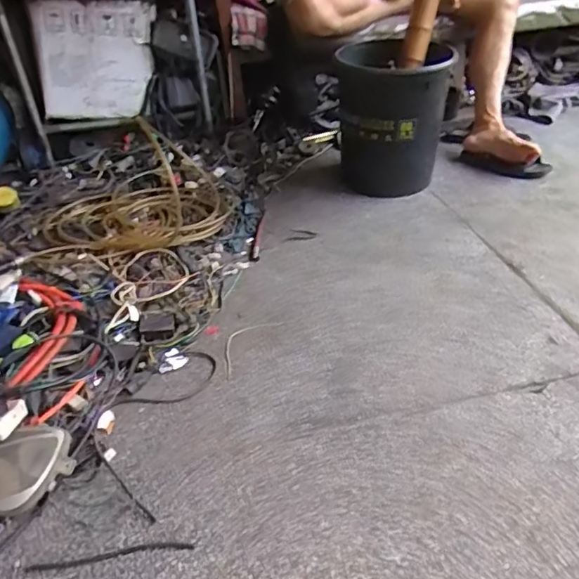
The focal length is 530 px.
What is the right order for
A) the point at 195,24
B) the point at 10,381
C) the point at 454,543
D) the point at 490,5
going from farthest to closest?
the point at 490,5 → the point at 195,24 → the point at 10,381 → the point at 454,543

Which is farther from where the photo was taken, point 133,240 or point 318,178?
point 318,178

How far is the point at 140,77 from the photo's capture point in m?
1.681

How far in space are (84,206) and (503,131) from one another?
4.282 ft

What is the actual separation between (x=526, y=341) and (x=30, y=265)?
1.026 meters

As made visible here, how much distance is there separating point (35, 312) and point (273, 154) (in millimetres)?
978

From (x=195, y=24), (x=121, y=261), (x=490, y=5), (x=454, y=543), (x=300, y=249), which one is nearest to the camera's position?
(x=454, y=543)

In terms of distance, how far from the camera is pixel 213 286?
1.187m

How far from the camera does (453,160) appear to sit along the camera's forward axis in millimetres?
1761

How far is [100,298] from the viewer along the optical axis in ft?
3.561

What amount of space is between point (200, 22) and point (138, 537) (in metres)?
1.387

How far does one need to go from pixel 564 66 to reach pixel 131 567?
8.237 feet

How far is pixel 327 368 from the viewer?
0.989 m

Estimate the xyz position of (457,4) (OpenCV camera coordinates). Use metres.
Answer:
(0.578, -0.983, 1.829)

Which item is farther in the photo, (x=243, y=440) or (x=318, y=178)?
(x=318, y=178)

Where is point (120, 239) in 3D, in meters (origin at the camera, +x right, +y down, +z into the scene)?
(-0.408, -0.119, 1.279)

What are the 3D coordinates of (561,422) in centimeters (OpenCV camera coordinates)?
(44.9, 22.0, 87.6)

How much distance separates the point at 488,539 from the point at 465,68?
1.723m

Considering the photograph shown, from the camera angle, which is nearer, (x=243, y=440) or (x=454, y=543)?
(x=454, y=543)

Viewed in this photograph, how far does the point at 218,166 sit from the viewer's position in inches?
64.41

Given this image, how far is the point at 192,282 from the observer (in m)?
1.175

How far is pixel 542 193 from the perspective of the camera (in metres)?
1.561

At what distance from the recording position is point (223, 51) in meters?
1.652
